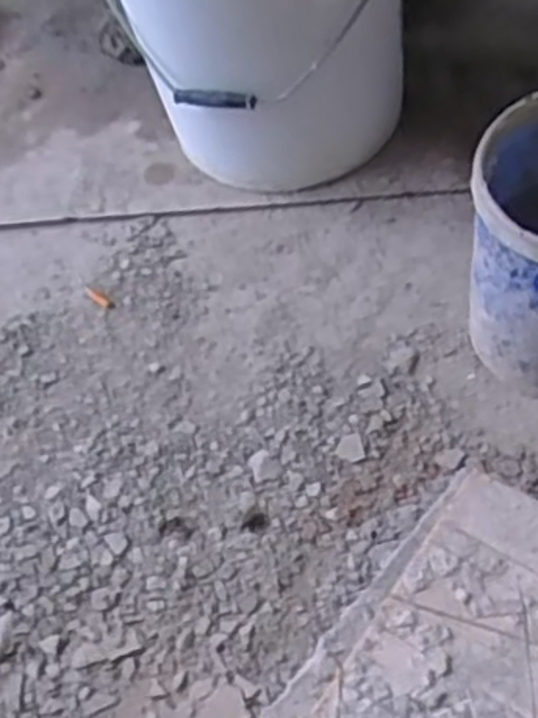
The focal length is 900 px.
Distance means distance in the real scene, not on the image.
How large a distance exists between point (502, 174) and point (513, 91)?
0.895 ft

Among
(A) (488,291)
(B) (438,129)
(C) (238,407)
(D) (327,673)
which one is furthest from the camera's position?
(B) (438,129)

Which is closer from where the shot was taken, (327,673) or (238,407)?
(327,673)

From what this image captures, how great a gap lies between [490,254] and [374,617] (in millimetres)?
280

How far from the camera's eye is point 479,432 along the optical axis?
2.439 feet

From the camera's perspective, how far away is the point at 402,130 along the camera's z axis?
0.940 m

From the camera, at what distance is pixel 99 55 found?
3.556 feet

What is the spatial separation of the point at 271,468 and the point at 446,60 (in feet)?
1.673

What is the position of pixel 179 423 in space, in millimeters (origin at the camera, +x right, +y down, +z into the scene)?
(-76, 58, 796)

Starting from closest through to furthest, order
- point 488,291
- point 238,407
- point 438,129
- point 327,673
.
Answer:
point 327,673
point 488,291
point 238,407
point 438,129

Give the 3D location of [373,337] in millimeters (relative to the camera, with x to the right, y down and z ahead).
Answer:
(96, -18, 816)

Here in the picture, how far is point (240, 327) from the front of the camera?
847 millimetres

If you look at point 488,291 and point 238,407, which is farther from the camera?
point 238,407

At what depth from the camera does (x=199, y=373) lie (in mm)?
826

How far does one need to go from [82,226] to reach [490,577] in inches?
22.01

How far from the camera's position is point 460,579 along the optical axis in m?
0.618

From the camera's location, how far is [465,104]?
957 millimetres

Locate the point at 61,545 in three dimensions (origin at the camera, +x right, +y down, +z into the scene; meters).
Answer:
(-0.167, 0.153, 0.743)

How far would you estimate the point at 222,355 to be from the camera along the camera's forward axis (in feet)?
2.736

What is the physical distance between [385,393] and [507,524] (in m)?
0.181

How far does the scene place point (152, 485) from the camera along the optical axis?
763mm

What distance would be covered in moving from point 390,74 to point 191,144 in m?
0.202
